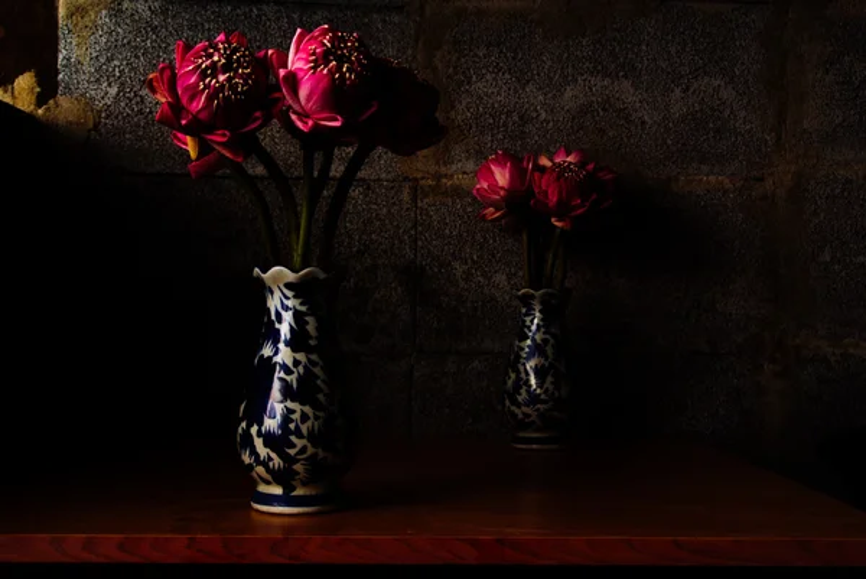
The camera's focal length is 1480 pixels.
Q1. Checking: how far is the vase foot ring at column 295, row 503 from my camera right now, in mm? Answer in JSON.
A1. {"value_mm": 1350}

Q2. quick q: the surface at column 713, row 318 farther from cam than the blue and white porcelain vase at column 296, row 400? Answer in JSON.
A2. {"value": true}

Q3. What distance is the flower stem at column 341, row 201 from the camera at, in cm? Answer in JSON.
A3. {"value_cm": 137.7}

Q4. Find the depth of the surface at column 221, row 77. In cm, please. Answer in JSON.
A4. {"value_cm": 127.7}

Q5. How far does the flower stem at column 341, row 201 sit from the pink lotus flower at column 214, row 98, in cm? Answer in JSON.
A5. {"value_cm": 16.8}

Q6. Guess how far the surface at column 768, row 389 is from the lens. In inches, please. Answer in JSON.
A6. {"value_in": 76.6}

